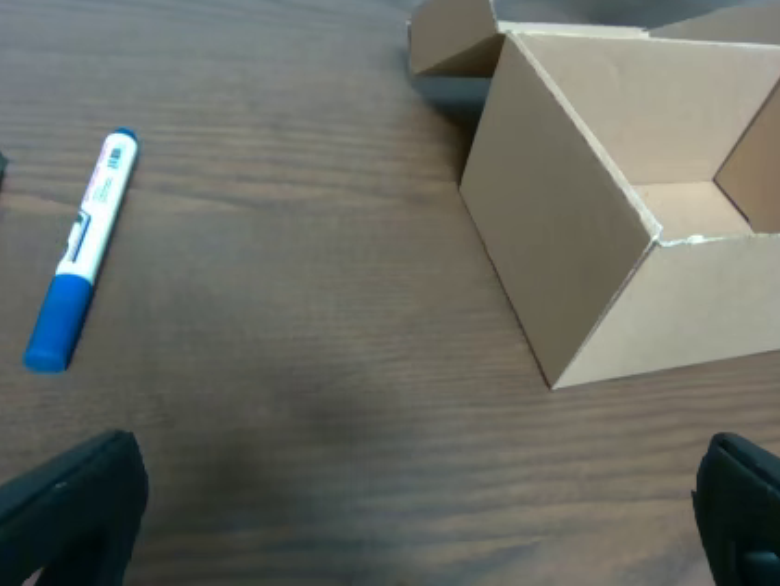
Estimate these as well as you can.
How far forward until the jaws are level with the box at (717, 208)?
290 mm forward.
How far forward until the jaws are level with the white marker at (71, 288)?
140 mm forward.
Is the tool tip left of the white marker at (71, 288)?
no
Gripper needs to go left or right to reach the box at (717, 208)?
Hmm, right.
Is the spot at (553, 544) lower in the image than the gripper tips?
Yes.
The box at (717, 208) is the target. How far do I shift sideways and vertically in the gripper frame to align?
It's 196 mm right and 72 mm down.
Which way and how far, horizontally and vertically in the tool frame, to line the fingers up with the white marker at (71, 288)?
Go 138 mm left and 47 mm down.
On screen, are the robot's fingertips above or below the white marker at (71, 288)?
The robot's fingertips appear below the white marker at (71, 288) in the photo.
